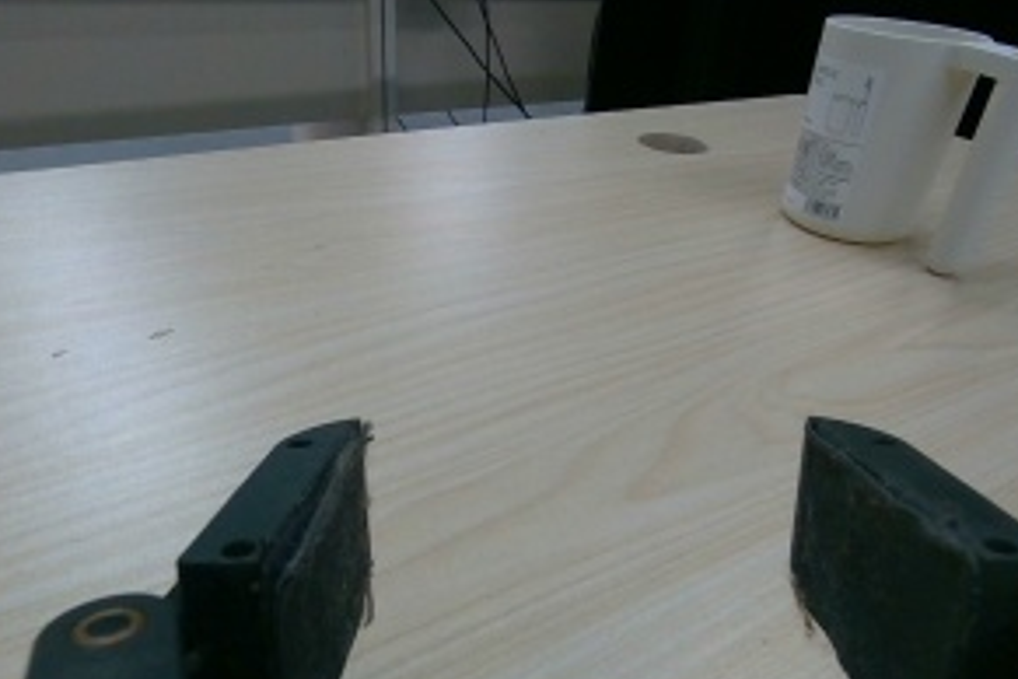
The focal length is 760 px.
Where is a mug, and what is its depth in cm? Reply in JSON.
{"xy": [897, 68], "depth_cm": 34.0}
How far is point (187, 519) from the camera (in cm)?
20.0
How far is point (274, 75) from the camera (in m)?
1.500
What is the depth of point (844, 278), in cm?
36.4
